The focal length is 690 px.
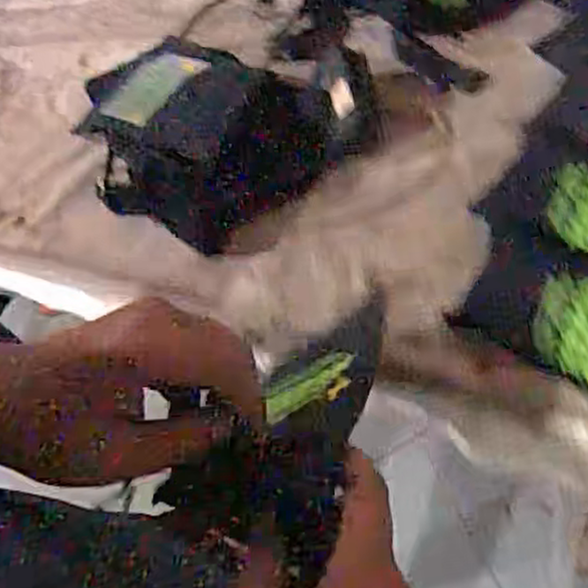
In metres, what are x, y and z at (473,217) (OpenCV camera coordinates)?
(0.142, -0.061, 0.533)

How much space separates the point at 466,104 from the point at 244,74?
20.2cm

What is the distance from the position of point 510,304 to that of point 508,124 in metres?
0.175

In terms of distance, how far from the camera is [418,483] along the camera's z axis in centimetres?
137.1

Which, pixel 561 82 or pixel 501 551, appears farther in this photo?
pixel 501 551

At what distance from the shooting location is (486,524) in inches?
52.09

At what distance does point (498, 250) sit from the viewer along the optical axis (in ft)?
1.669

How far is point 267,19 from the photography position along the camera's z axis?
0.706 metres

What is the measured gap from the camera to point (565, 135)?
0.525 metres

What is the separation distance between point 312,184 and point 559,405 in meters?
0.268

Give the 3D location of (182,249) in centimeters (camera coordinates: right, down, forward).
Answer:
(-8.7, -4.2, 59.7)

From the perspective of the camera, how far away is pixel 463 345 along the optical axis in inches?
19.49

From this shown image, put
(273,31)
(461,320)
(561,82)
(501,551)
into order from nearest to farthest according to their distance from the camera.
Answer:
(461,320), (561,82), (273,31), (501,551)

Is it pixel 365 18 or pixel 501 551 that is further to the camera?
pixel 501 551

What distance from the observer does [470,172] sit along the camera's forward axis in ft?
1.827

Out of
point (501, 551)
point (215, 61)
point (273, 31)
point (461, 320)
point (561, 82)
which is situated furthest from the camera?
point (501, 551)

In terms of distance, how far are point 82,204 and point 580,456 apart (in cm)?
44.5

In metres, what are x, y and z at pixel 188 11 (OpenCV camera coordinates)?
(-0.115, -0.308, 0.738)

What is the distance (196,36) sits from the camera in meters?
0.725

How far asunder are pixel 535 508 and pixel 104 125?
102.4cm

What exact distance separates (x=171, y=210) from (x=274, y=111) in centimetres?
12.0

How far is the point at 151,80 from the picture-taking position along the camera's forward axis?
64.2cm

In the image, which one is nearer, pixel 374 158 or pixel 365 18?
pixel 374 158
